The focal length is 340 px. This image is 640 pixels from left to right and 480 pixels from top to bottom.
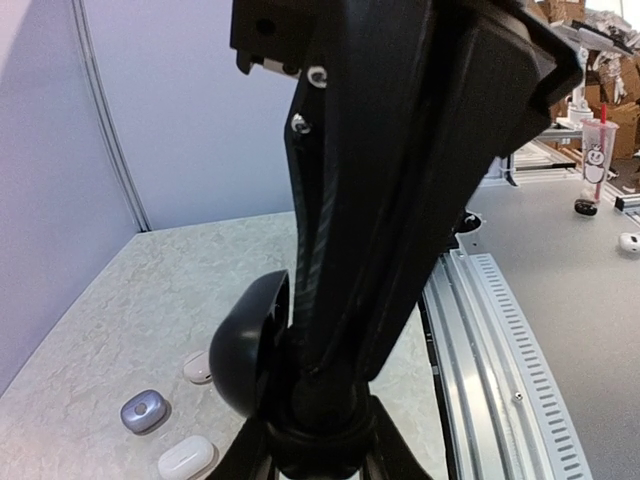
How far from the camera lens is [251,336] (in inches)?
2.59

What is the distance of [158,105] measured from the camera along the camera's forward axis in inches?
30.37

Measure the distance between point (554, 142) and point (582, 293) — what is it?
88.3cm

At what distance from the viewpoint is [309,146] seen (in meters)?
0.097

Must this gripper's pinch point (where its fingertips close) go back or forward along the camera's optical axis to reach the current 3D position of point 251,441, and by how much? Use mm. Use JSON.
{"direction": "back", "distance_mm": 22}

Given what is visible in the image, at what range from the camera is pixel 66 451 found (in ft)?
0.978

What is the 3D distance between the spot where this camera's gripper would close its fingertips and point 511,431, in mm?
294

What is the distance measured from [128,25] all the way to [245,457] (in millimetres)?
960

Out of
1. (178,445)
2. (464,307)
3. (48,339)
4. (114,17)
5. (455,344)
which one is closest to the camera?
(178,445)

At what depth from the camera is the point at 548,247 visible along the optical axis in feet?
1.639

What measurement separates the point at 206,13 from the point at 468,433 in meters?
0.904

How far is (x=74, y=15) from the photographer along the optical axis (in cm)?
62.4

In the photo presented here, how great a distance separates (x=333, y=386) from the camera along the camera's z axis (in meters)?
0.061

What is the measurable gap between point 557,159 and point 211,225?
0.999m

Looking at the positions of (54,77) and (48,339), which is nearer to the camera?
(48,339)

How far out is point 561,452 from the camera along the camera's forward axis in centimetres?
22.1

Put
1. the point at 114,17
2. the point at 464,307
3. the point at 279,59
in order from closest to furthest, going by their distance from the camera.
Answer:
1. the point at 279,59
2. the point at 464,307
3. the point at 114,17

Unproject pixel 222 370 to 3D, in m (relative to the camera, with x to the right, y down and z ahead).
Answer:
(-0.019, 0.027, 0.063)

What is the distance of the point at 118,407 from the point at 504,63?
512 millimetres

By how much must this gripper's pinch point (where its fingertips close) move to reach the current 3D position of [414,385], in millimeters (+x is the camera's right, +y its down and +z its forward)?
(108, 116, 252)

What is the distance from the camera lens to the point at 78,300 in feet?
2.031

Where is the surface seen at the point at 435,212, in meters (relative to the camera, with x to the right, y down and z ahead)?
(0.020, -0.004, 0.055)

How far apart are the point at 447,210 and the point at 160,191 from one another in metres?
0.968

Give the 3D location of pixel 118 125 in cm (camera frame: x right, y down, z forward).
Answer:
(-55.3, -30.4, 80.5)

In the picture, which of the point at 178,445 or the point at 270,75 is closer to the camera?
the point at 178,445

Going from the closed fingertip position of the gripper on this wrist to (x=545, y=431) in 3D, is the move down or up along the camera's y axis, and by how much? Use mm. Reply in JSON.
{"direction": "down", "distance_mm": 143}
